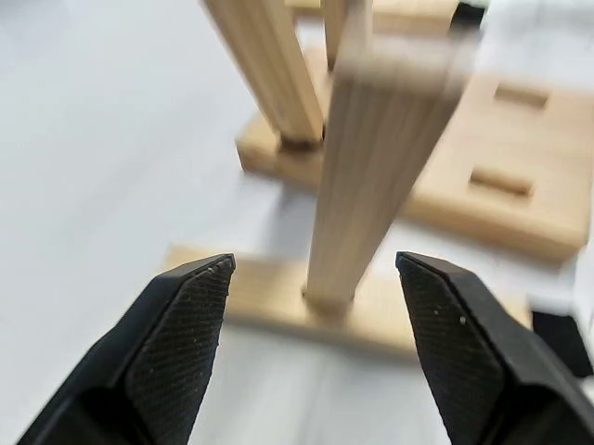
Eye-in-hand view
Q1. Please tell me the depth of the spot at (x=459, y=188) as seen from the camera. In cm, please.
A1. 18.5

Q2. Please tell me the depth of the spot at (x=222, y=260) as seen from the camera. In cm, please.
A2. 9.4

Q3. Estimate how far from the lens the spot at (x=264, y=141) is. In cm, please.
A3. 21.3

